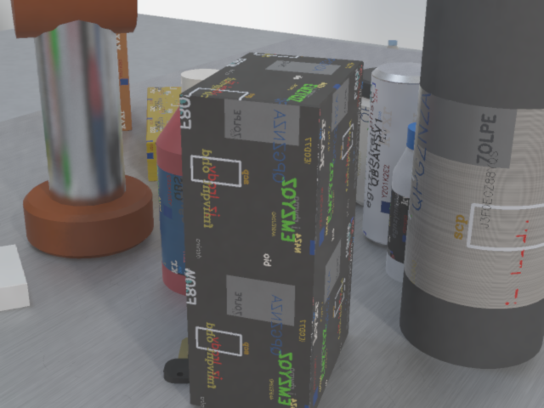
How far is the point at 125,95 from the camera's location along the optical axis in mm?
857

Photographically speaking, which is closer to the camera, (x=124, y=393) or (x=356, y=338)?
(x=124, y=393)

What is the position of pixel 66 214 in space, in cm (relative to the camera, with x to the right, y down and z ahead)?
(-14.8, 0.8, 56.8)

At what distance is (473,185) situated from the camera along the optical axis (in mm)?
417

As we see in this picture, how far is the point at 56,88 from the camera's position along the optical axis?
55.1 cm

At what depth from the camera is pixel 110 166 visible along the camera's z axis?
582mm

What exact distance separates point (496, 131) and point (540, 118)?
2.2cm

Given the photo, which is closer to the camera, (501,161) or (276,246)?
(276,246)

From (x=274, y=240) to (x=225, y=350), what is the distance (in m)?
0.071

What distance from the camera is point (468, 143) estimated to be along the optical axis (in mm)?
411

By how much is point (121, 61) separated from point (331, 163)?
1.703ft

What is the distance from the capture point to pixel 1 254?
547mm

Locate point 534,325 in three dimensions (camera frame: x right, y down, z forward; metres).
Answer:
(0.152, 0.071, 0.456)

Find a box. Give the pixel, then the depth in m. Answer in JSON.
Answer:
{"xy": [269, 227], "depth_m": 0.368}

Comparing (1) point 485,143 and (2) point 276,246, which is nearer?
(2) point 276,246

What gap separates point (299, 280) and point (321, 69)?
0.110 meters

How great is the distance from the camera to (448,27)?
40.1cm

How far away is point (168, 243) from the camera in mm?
525
